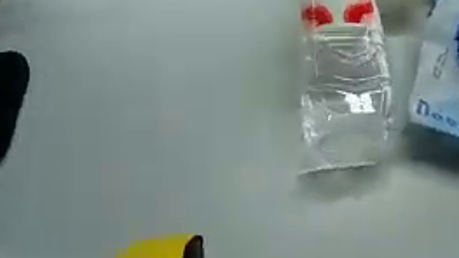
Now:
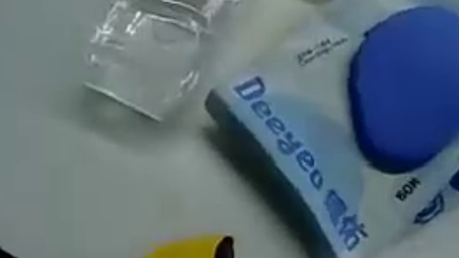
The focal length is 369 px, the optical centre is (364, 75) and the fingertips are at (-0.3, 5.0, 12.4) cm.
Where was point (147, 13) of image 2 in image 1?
[350, 94]
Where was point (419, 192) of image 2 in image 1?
out of view
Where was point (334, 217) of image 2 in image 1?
out of view
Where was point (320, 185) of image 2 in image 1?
out of view
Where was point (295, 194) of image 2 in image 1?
out of view
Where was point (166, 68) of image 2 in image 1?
[373, 124]
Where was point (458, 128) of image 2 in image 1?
out of view
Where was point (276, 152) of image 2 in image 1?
out of view
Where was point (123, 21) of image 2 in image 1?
[320, 111]
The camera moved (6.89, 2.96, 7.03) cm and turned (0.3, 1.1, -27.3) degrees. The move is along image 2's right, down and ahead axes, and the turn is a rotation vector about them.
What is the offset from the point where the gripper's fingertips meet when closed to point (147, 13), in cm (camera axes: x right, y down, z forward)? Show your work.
Match in image 1: (350, 94)
Lens distortion: too large to triangulate
Depth by eye: about 13.0 cm
Right of the camera: about -8.8 cm
Down from the camera: about -2.6 cm
Offset = (right, down, depth) - fingertips = (-8.8, -2.6, 13.0) - (-0.3, 5.0, 12.4) = (-8.5, -7.6, 0.6) cm
Would the fingertips close on that exact spot? no
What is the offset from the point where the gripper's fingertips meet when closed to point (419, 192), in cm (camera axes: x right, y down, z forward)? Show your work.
Match in image 1: out of view, so can't triangulate
Depth by eye: about 17.4 cm
Right of the camera: about 2.7 cm
Down from the camera: about 5.8 cm
Offset = (right, down, depth) - fingertips = (2.7, 5.8, 17.4) - (-0.3, 5.0, 12.4) = (3.0, 0.8, 5.0) cm
Would the fingertips close on that exact spot? no
